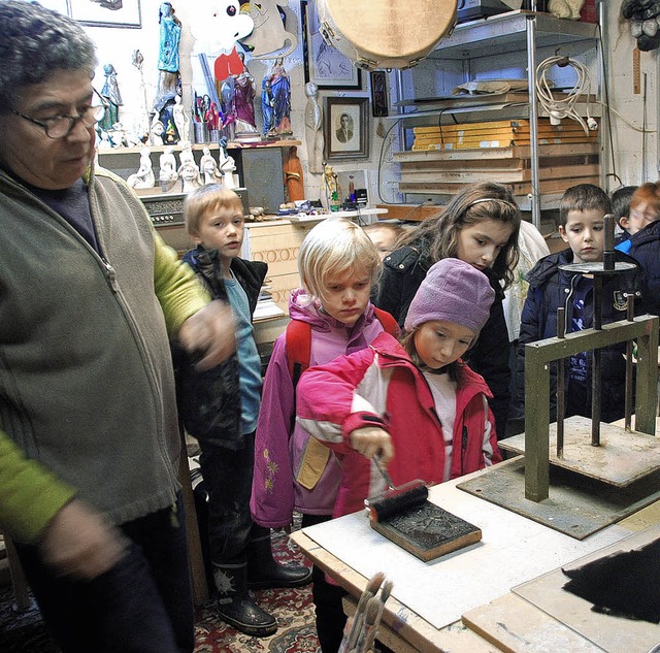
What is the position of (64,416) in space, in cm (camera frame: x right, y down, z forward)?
(-43, 14, 114)

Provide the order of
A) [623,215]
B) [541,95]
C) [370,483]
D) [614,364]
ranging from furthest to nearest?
[541,95] → [623,215] → [614,364] → [370,483]

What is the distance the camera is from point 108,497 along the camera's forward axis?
1207mm

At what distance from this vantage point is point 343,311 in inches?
73.4

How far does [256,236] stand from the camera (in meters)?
4.35

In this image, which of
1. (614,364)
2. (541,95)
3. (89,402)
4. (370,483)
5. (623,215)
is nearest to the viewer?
(89,402)

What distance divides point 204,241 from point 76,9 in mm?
2524

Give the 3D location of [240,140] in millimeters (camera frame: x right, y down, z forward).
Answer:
(-583, -1213, 4602)

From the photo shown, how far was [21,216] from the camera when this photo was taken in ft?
3.68

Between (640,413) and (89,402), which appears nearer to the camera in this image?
(89,402)

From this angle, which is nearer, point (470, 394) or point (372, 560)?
point (372, 560)

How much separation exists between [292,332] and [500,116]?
2.85m

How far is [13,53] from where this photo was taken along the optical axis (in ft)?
3.50

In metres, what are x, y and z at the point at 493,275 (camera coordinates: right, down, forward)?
(0.53, -0.16, 2.29)

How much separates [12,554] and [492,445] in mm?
1827

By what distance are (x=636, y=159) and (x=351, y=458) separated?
12.6 feet

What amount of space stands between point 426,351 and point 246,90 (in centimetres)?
347

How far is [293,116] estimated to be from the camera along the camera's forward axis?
510cm

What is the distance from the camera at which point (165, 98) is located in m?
4.38

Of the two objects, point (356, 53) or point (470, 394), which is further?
point (356, 53)

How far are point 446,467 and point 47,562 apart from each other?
84 centimetres

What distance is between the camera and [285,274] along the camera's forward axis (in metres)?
4.54

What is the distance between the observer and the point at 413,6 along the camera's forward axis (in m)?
2.75
